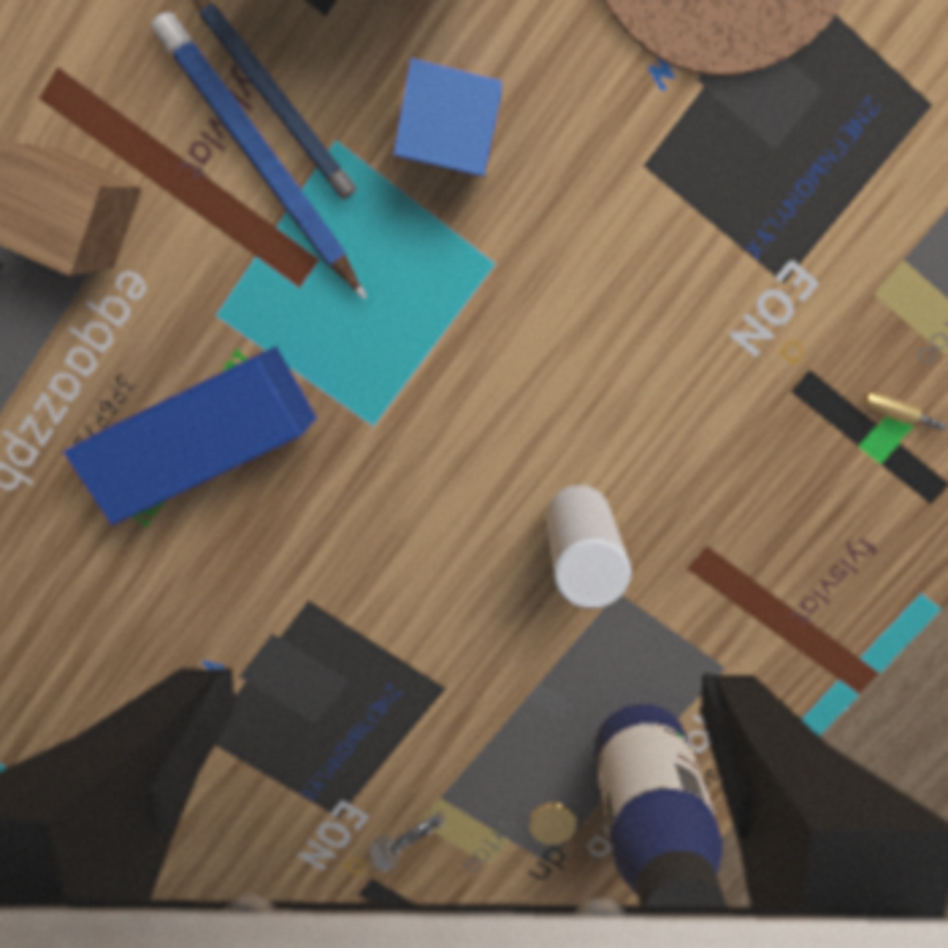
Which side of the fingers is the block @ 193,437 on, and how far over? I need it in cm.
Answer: Left by 11.5 cm
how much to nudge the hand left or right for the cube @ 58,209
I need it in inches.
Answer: Left by 5.9 in
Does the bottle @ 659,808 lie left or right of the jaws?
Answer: Right
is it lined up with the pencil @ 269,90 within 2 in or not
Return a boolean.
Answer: False
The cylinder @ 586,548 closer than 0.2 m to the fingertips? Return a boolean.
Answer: True
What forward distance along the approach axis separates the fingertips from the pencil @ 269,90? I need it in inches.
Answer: ~7.8 in
